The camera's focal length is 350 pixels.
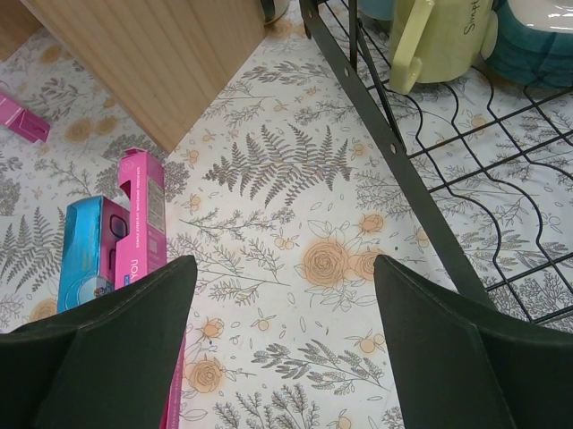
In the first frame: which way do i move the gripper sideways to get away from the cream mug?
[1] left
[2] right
1
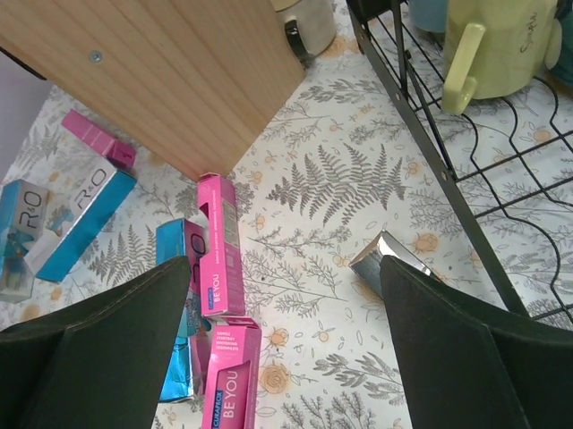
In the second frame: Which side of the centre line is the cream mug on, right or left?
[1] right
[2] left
1
